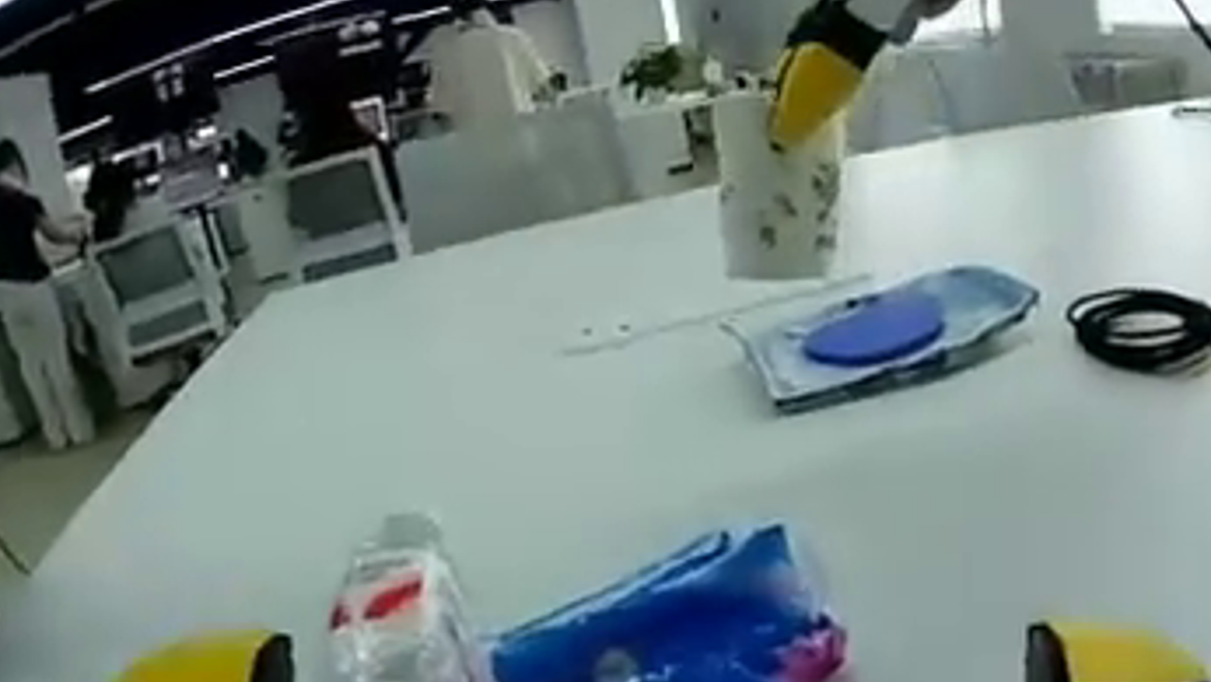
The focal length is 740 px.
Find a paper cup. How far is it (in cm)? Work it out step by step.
Position in the image: (782, 197)
Edge pixels: (722, 185), (838, 185)
Apparent size = 838 - 722 = 116 px
True size ≈ 5.4 cm
Distance = focal length * true size / apparent size = 740 * 5.4 / 116 = 34.4 cm
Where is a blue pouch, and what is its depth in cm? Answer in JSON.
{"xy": [656, 673], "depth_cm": 25.6}
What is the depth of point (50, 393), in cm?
259.1
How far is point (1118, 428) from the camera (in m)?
0.36
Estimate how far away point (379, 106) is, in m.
3.33
